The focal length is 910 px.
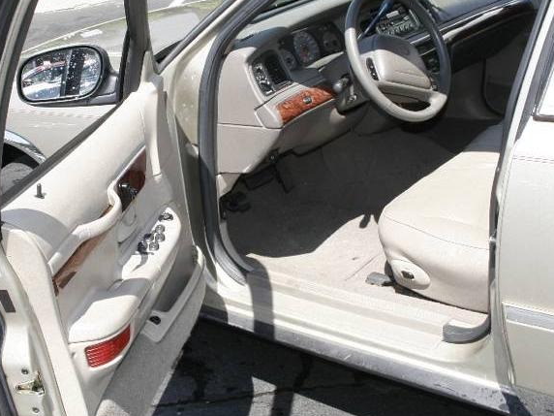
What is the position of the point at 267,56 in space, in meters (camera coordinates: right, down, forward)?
(-0.03, -0.57, 3.41)

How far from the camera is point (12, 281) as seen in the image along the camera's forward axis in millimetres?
2022

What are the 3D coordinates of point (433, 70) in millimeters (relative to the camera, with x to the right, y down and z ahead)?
(625, -551, 3666)

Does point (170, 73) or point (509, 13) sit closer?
point (170, 73)

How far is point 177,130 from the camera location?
2.99 m

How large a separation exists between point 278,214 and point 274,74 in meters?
0.72

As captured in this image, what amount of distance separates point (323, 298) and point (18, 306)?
1.12m

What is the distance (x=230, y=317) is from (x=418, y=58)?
1.18 meters

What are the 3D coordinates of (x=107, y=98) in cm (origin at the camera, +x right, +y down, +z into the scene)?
(-54, -35, 287)

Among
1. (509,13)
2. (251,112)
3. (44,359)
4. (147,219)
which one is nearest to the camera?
(44,359)

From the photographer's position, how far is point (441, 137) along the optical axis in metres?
4.26

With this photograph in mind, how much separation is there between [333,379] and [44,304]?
1.52 m

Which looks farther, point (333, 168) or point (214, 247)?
point (333, 168)

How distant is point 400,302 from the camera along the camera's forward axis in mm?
2902

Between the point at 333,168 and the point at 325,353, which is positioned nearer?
the point at 325,353

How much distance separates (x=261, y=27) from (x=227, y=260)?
100 cm

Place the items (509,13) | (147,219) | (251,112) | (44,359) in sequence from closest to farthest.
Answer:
(44,359)
(147,219)
(251,112)
(509,13)

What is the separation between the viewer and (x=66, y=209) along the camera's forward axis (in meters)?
2.26

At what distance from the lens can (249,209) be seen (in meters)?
3.87

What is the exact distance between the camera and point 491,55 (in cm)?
415

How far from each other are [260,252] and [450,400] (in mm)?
935

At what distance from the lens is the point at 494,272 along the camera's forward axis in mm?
2245

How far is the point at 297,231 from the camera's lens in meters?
3.80
